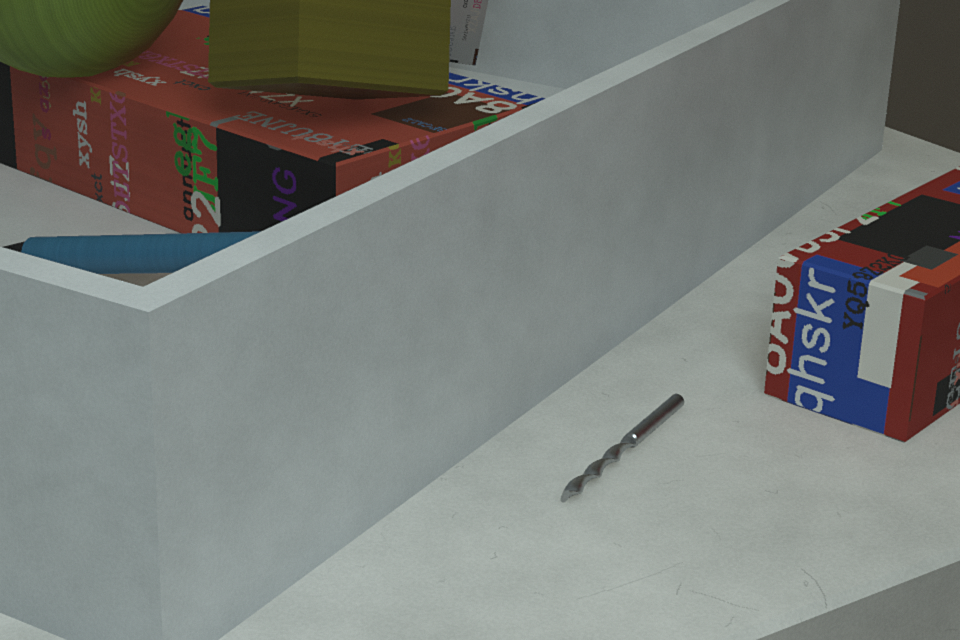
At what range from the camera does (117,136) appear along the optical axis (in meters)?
0.559

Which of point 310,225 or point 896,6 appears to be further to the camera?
point 896,6

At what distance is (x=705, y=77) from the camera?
0.504 m

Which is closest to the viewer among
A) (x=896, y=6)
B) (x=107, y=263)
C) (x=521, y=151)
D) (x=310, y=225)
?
(x=310, y=225)

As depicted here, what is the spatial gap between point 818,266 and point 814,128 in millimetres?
157

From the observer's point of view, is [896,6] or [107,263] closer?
[107,263]

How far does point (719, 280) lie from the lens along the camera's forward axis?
53.9cm

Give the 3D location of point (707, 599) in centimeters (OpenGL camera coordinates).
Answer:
(4.7, -5.7, -37.6)

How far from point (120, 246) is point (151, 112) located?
6.1 cm

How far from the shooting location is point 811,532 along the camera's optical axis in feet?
1.321

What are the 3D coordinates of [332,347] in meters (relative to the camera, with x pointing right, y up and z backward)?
(-0.030, -0.006, -0.368)

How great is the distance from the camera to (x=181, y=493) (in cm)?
33.5

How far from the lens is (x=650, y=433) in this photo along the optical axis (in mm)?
442

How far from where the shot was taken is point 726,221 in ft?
1.782

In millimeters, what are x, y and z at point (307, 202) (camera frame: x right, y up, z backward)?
(-48, 33, -509)

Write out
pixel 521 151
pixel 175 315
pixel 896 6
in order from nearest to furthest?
pixel 175 315
pixel 521 151
pixel 896 6

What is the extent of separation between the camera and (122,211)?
56.9cm

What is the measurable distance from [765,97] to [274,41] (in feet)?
0.495

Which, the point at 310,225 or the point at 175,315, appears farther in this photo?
the point at 310,225

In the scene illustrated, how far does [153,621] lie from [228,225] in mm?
213

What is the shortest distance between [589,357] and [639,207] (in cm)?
4.2

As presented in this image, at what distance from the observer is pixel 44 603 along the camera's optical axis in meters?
0.355
